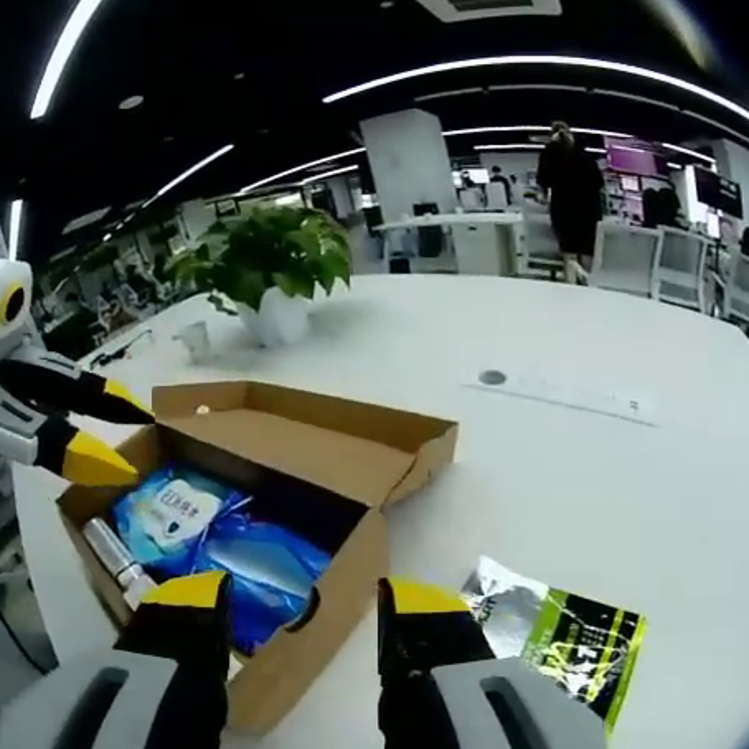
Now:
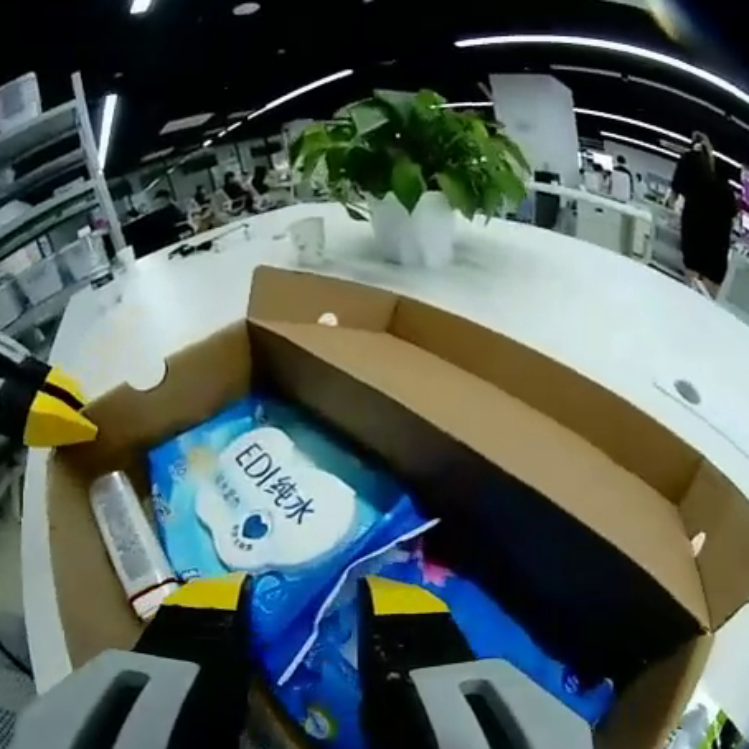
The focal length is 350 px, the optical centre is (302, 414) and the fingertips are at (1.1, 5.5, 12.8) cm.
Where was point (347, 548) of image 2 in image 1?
[212, 521]
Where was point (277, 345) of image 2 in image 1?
[174, 433]
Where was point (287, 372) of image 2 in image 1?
[180, 446]
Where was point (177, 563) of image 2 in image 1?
[137, 556]
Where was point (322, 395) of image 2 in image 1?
[202, 456]
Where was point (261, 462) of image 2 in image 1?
[174, 498]
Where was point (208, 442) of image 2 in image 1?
[146, 495]
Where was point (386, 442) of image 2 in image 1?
[238, 475]
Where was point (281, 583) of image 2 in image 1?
[188, 548]
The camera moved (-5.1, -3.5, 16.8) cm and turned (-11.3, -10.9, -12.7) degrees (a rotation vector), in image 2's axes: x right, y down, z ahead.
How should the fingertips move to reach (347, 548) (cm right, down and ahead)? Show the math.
Same point in image 1: (212, 521)
Lens distortion: small
Corrected for the turn = (212, 521) rotated by (11.3, 10.9, 12.7) degrees = (270, 433)
Disparity in y = 433 - 548 = -115 px
Pixels from centre = 433 - 414 = 19 px
Depth = (focal length · move down - pixels from centre · move ahead) / disparity = (350 · (-3.5) - 19 · 16.8) / (-115) = (-1225 - 319.2) / (-115) = -1544.2 / (-115) = 13.4 cm
Right of the camera ≈ 1.8 cm
Down from the camera ≈ 5.5 cm
Offset = (right, down, depth) - fingertips = (1.8, 5.5, 13.4) - (1.1, 5.5, 12.8) = (0.7, 0.0, 0.6) cm
If I closed now, would that point be between the fingertips? maybe
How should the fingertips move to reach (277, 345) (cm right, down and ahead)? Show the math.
Same point in image 1: (174, 433)
Lens distortion: too large to triangulate
Depth ≈ 20.5 cm
Right of the camera = (x - centre x) · depth / focal length = (277 - 302) · 20.5 / 350 = -1.5 cm
Down from the camera = (y - centre y) · depth / focal length = (345 - 414) · 20.5 / 350 = -4.0 cm
Offset = (right, down, depth) - fingertips = (-1.5, -4.0, 20.5) - (1.1, 5.5, 12.8) = (-2.6, -9.5, 7.7) cm
If I closed now, would that point be between the fingertips? no
